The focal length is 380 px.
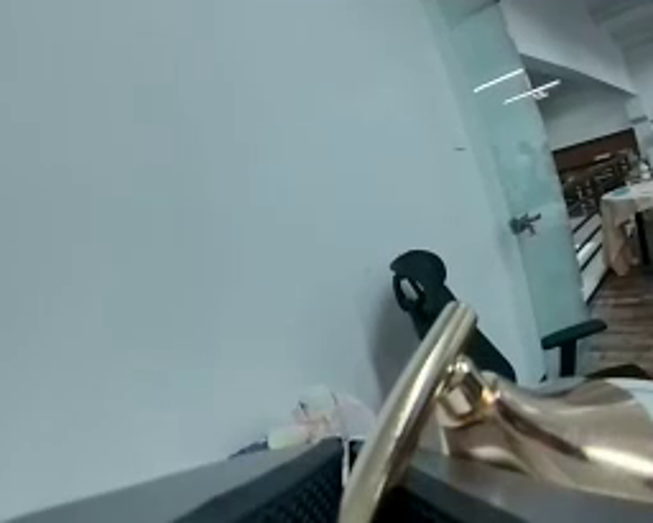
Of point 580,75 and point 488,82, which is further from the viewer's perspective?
point 580,75

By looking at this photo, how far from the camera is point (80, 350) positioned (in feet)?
2.367

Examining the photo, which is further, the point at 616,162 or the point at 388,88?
the point at 616,162

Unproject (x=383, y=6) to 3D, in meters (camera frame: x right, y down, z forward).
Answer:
(0.225, -1.018, 1.349)

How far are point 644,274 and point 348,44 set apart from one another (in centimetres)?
309.1

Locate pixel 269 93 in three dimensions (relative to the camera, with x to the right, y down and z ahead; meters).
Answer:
(-0.164, -0.476, 1.027)

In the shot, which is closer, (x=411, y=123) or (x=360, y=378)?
(x=360, y=378)

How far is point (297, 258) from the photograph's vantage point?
1.038 metres

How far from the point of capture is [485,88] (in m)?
1.680

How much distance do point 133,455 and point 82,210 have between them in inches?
21.45

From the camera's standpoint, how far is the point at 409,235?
4.247 ft

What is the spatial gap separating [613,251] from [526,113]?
5.856 ft

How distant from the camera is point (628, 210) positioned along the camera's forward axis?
8.312ft

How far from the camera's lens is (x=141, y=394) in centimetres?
78.3

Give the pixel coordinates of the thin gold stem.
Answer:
(401, 412)

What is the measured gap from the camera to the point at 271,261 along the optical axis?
993 millimetres

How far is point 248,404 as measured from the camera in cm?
92.2

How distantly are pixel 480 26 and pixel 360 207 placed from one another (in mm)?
1394
